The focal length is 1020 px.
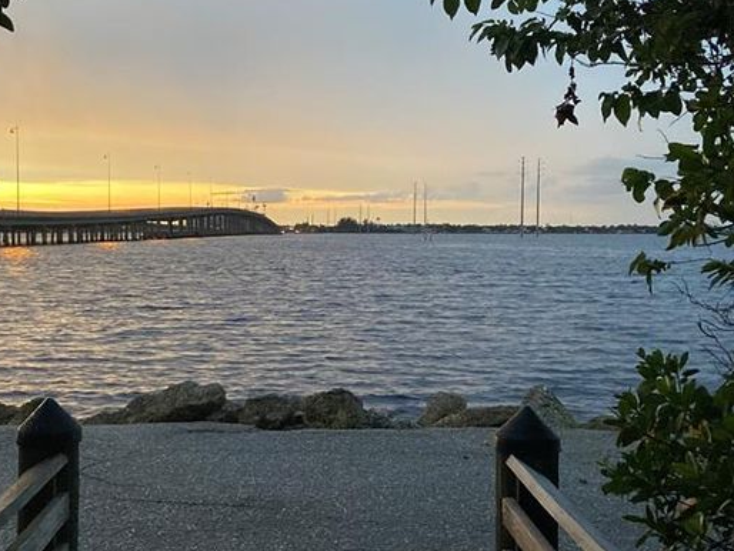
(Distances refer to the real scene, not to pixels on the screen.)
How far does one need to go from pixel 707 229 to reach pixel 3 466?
26.9ft

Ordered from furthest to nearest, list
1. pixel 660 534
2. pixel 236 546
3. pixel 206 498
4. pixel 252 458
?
pixel 252 458 > pixel 206 498 > pixel 236 546 > pixel 660 534

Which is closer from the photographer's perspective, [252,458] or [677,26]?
[677,26]

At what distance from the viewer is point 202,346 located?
29730 mm

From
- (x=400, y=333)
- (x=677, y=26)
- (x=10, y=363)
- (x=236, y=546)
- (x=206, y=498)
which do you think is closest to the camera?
(x=677, y=26)

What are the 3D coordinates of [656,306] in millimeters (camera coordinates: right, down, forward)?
(14855, 1607, 53473)

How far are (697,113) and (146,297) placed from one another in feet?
163

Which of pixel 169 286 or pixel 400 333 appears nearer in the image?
pixel 400 333

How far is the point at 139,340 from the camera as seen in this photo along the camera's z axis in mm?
31230

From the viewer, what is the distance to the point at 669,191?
3.09 m

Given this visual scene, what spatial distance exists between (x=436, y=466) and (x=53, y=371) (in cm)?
1686

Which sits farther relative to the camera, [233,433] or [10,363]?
[10,363]

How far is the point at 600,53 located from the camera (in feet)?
11.4

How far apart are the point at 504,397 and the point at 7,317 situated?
79.9 ft

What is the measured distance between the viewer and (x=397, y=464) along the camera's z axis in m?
9.60

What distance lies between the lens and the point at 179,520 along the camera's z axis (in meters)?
7.46

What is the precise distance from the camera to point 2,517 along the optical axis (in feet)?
10.3

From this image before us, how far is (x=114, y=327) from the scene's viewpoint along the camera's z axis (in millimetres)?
35343

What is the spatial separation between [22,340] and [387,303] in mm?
22136

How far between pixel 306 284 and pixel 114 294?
52.8 feet

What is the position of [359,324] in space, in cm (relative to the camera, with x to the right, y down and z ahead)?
(-32, 183, 3760)

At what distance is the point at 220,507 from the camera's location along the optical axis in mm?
7867

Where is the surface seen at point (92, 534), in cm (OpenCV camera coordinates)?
(-194, 183, 703)
